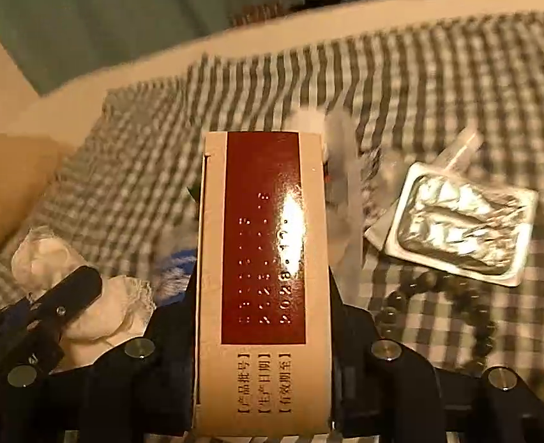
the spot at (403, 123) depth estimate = 33.0 cm
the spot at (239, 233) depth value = 8.9 cm
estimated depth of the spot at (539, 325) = 19.6 cm
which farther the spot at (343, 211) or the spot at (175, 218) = the spot at (175, 218)
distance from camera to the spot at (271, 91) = 44.8 cm
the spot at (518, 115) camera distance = 27.8 cm
